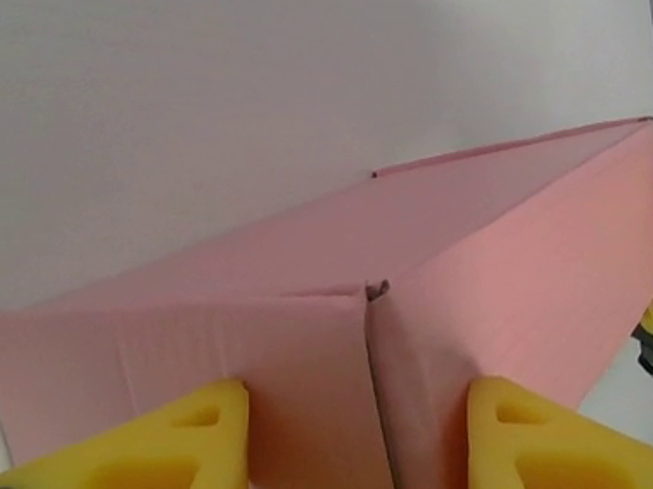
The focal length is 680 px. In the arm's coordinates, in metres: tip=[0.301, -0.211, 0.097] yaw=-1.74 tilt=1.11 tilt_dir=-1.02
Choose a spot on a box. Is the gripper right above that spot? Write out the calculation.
Box: pixel (515, 254)
Where the gripper would land: (26, 373)
Offset right in the picture ≈ 0.019 m
Offset up in the picture ≈ 0.023 m
Picture right, in the arm's axes = (cos(yaw), sin(yaw)) = (cos(-1.74), sin(-1.74)) = (-0.168, -0.986)
Picture up, in the arm's axes = (-sin(yaw), cos(yaw)) = (0.986, -0.168)
Move = offset right × picture right + offset up × picture up = 0.019 × (-0.168, -0.986) + 0.023 × (0.986, -0.168) = (0.019, -0.023) m
New position = tip + move = (0.301, -0.211) + (0.019, -0.023) = (0.320, -0.234) m
Distance to move = √(0.019² + (-0.023)²) = 0.030 m
Lined up (within 0.02 m)? 0.030 ≥ 0.02, so no
